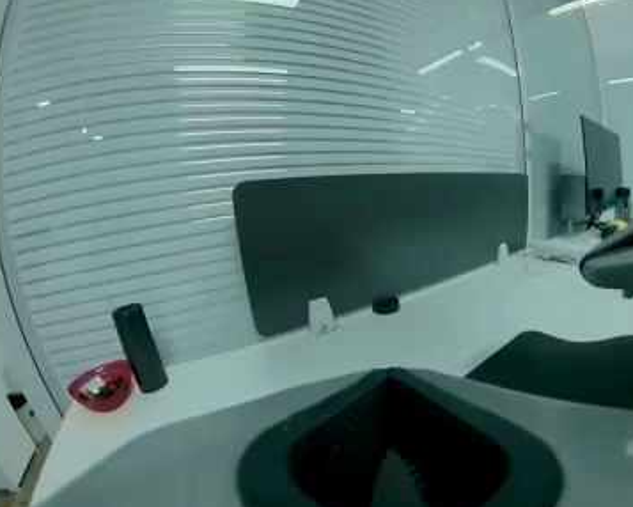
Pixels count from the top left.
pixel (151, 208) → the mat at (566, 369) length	590mm
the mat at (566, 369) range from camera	220mm
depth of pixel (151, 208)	372mm
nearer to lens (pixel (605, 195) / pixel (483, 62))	pixel (483, 62)
